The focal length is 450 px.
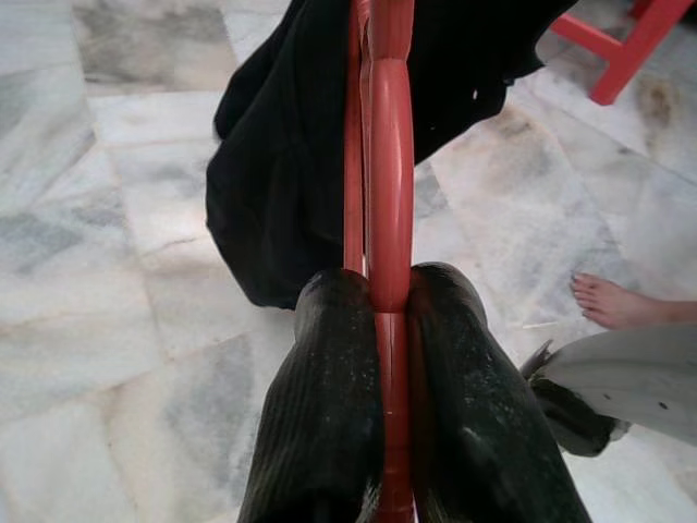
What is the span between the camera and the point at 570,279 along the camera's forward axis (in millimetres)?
889

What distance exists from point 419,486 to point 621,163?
1.148 m

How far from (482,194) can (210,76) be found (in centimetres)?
62.7

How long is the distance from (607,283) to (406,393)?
3.055 feet

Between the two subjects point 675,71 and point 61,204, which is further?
point 675,71

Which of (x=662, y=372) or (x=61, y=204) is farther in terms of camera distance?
(x=61, y=204)

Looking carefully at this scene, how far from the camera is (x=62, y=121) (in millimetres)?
847

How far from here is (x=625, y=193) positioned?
980 millimetres

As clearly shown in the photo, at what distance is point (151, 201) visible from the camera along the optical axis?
809mm

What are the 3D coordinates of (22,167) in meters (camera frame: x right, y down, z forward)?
(-0.613, -0.174, 0.804)

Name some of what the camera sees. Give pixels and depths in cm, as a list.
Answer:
- red bar [391, 196]: 8.6 cm

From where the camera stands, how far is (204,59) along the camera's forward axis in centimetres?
93.5

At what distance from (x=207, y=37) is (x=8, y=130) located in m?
0.433

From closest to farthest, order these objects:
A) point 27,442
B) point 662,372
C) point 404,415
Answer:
1. point 404,415
2. point 662,372
3. point 27,442

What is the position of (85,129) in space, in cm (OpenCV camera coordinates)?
(-52.2, -25.7, 84.6)

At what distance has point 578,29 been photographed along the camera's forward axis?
958mm

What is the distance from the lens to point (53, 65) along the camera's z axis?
0.888 m

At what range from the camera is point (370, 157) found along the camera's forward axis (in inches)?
3.52
